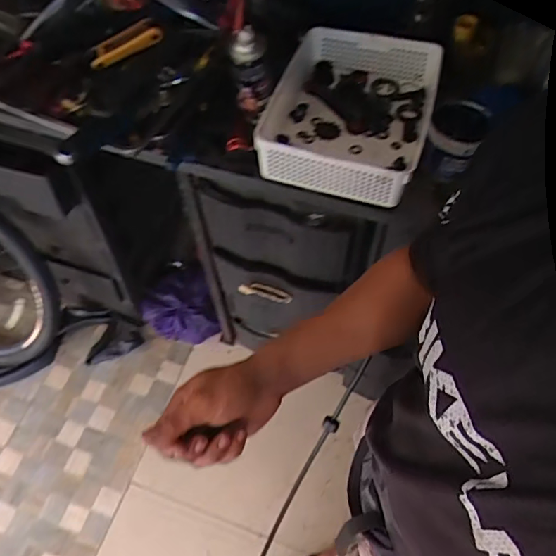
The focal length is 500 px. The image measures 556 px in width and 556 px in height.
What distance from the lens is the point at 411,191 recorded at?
2.695 ft

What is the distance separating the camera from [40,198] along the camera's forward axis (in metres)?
1.118

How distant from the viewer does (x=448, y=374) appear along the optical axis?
1.055 ft

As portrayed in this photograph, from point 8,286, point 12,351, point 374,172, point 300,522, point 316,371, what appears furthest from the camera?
point 8,286

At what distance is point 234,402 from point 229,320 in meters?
1.004

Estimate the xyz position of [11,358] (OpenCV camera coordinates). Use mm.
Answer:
(-848, 257, 1594)

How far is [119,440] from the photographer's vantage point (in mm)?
1471

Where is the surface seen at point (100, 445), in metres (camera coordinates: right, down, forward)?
(-0.546, 0.514, 1.539)

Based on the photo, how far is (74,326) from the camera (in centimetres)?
166.7

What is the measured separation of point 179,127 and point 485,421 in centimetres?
74.0

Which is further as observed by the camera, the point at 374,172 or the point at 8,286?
the point at 8,286

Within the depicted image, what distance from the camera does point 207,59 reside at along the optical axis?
0.897m

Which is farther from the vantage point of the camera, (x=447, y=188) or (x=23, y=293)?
(x=23, y=293)

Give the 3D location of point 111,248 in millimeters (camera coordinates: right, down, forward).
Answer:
(-443, -78, 1332)

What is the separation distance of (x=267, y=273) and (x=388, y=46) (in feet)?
1.609

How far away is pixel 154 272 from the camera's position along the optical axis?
160.5cm

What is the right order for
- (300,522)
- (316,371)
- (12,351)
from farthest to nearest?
(12,351) > (300,522) > (316,371)

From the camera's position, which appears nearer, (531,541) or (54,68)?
(531,541)

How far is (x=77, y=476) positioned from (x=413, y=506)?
132.9 centimetres

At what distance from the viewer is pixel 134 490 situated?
139.3 cm

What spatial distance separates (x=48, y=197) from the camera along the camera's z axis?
110.9 centimetres

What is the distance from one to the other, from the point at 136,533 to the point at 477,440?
130.1 cm

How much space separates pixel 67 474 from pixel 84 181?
0.901m
